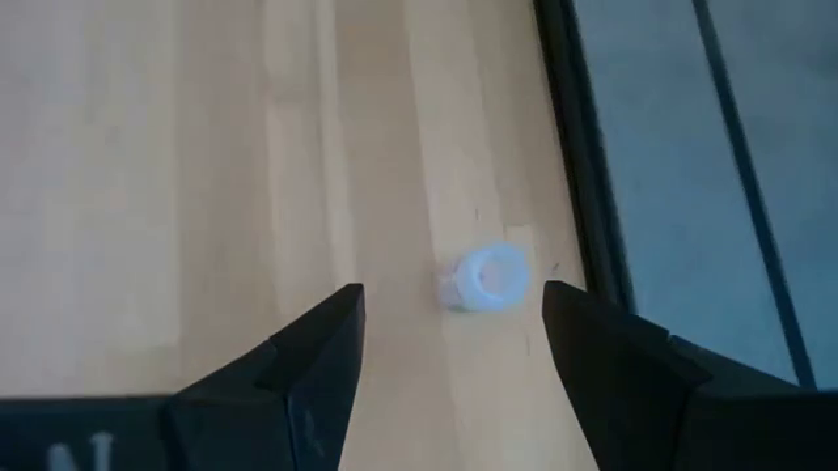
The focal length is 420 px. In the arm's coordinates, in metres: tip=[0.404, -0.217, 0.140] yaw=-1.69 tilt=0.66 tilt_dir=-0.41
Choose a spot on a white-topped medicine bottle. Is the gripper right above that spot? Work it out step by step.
White-topped medicine bottle: at (489, 278)
Spot straight below the gripper: (386, 329)
Gap right in the image ≈ 0.040 m
Gap up in the image ≈ 0.022 m
Image right, in the arm's axes = (cos(yaw), sin(yaw)) = (cos(-1.69), sin(-1.69)) = (-0.119, -0.993)
Image up, in the arm's axes = (-sin(yaw), cos(yaw)) = (0.993, -0.119)
Move = gap right · image right + gap up · image up = 0.040 · (-0.119, -0.993) + 0.022 · (0.993, -0.119) = (0.017, -0.042) m
Goal = tip + move = (0.404, -0.217) + (0.017, -0.042) = (0.421, -0.259) m
Length of the move = √(0.017² + (-0.042)²) = 0.045 m
Lined up (within 0.02 m)? 0.045 ≥ 0.02, so no
